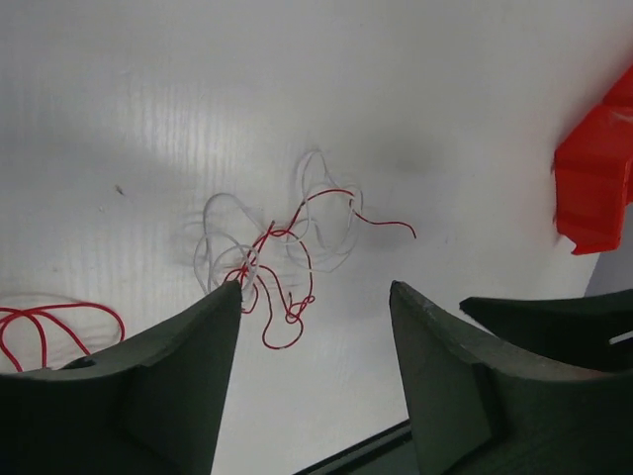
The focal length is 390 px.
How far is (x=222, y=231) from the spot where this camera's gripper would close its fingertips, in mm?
112

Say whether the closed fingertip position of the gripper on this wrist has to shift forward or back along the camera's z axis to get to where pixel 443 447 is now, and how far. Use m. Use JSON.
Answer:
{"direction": "back", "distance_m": 0.066}

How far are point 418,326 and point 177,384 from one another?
61mm

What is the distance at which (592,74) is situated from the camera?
18.24 inches

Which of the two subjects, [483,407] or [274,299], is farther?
[274,299]

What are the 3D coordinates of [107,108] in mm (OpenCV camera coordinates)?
(-101, -65, 184)

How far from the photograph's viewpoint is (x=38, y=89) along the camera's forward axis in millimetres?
167

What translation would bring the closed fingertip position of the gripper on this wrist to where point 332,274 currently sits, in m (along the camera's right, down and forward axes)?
(0.013, 0.008, 0.162)

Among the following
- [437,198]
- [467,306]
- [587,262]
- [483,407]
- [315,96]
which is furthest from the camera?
[587,262]

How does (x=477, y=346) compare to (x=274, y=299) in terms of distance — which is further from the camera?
(x=274, y=299)

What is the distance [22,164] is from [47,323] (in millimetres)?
81

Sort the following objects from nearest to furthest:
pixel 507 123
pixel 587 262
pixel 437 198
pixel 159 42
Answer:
pixel 159 42, pixel 437 198, pixel 507 123, pixel 587 262

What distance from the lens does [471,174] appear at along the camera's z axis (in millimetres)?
381

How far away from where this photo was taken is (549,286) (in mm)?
605

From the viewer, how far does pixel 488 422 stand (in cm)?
6.1

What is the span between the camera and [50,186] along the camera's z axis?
18.1 centimetres

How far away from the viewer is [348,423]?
15.58 inches

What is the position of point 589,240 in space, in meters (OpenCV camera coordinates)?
(0.360, -0.004, 0.511)

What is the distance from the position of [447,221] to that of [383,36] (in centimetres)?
18.8

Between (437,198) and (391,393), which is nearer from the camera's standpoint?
(437,198)

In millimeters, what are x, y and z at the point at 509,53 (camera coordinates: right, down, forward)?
(177, -175, 355)

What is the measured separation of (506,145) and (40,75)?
1.302 ft

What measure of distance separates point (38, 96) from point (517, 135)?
41.5 cm

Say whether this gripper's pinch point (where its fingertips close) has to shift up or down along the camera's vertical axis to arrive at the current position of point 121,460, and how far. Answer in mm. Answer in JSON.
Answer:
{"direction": "down", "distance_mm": 19}

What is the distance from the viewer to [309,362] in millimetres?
330

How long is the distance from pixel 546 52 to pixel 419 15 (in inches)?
7.70

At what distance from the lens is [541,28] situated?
1.218 feet
